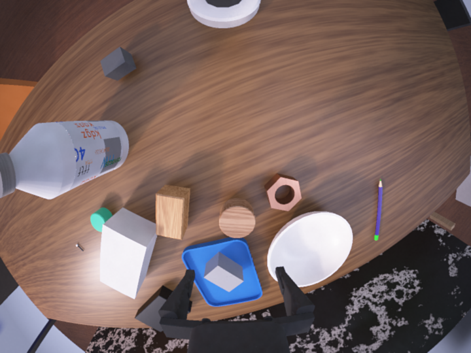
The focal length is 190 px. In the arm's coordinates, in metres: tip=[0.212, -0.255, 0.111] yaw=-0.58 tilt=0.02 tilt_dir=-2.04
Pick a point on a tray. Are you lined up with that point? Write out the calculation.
Tray: pixel (235, 253)
Where the gripper would land: (233, 228)
Offset right in the image ≈ 0.003 m
Offset up in the image ≈ -0.057 m
Image right, in the arm's axes = (cos(yaw), sin(yaw)) = (cos(-0.58), sin(-0.58)) = (0.836, -0.548)
Image up, in the arm's axes = (-sin(yaw), cos(yaw)) = (0.548, 0.836)
Move = offset right · image right + offset up · image up = 0.003 · (0.836, -0.548) + (-0.057) · (0.548, 0.836) = (-0.029, -0.049) m
New position = tip + move = (0.212, -0.255) + (-0.029, -0.049) = (0.183, -0.304) m
Length of the move = √((-0.029)² + (-0.049)²) = 0.057 m
Lined up (within 0.02 m)? 0.057 ≥ 0.02, so no
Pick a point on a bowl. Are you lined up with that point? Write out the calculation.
Bowl: pixel (311, 247)
Where the gripper would land: (233, 228)
Offset right in the image ≈ 0.114 m
Offset up in the image ≈ -0.056 m
Image right, in the arm's axes = (cos(yaw), sin(yaw)) = (cos(-0.58), sin(-0.58)) = (0.836, -0.548)
Image up, in the arm's axes = (-sin(yaw), cos(yaw)) = (0.548, 0.836)
Move = offset right · image right + offset up · image up = 0.114 · (0.836, -0.548) + (-0.056) · (0.548, 0.836) = (0.065, -0.109) m
New position = tip + move = (0.212, -0.255) + (0.065, -0.109) = (0.277, -0.364) m
Length of the move = √(0.065² + (-0.109)²) = 0.127 m
Lined up (within 0.02 m)? 0.127 ≥ 0.02, so no
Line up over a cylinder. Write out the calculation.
Cylinder: pixel (237, 218)
Where the gripper would land: (233, 228)
Offset right in the image ≈ 0.005 m
Offset up in the image ≈ 0.014 m
Image right, in the arm's axes = (cos(yaw), sin(yaw)) = (cos(-0.58), sin(-0.58)) = (0.836, -0.548)
Image up, in the arm's axes = (-sin(yaw), cos(yaw)) = (0.548, 0.836)
Move = offset right · image right + offset up · image up = 0.005 · (0.836, -0.548) + 0.014 · (0.548, 0.836) = (0.012, 0.009) m
New position = tip + move = (0.212, -0.255) + (0.012, 0.009) = (0.224, -0.246) m
Length of the move = √(0.012² + 0.009²) = 0.015 m
Lined up before moving (within 0.02 m)? 0.015 < 0.02, so yes
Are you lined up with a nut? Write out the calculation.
Nut: pixel (287, 199)
Where the gripper would land: (233, 228)
Offset right in the image ≈ 0.068 m
Offset up in the image ≈ 0.028 m
Image right, in the arm's axes = (cos(yaw), sin(yaw)) = (cos(-0.58), sin(-0.58)) = (0.836, -0.548)
Image up, in the arm's axes = (-sin(yaw), cos(yaw)) = (0.548, 0.836)
Move = offset right · image right + offset up · image up = 0.068 · (0.836, -0.548) + 0.028 · (0.548, 0.836) = (0.072, -0.014) m
New position = tip + move = (0.212, -0.255) + (0.072, -0.014) = (0.284, -0.269) m
Length of the move = √(0.072² + (-0.014)²) = 0.073 m
Lined up (within 0.02 m)? 0.073 ≥ 0.02, so no
